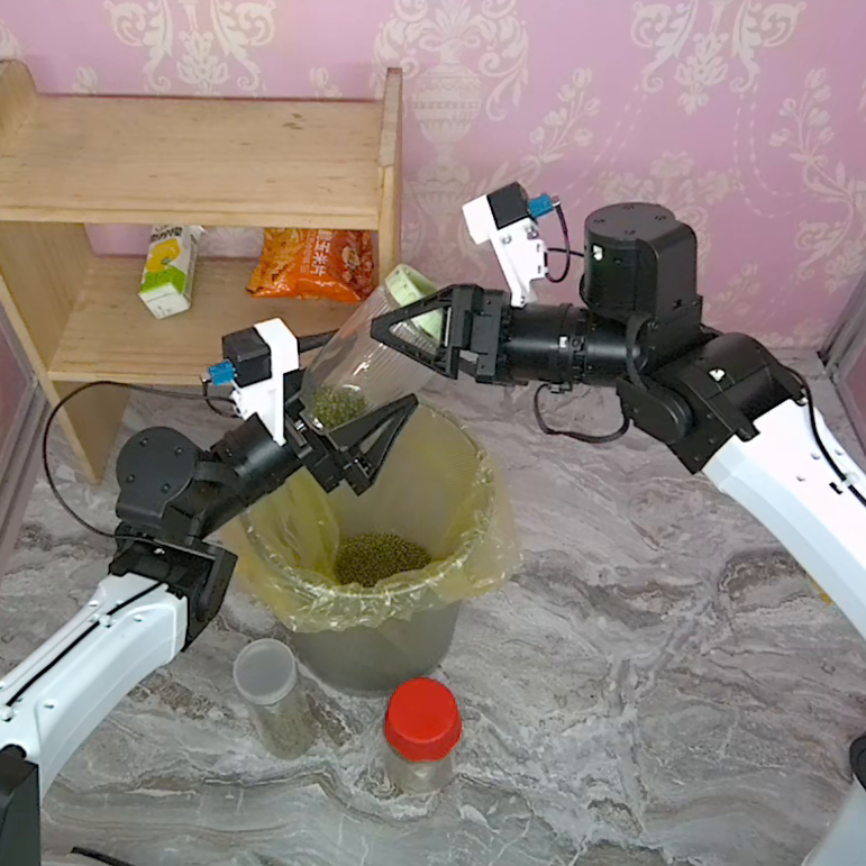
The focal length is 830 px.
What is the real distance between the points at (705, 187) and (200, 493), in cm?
78.0
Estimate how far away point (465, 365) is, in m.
0.683
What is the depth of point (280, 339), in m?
0.592
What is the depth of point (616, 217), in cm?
54.3
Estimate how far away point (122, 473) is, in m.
0.577
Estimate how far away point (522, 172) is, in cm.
102.8
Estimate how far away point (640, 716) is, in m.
0.895
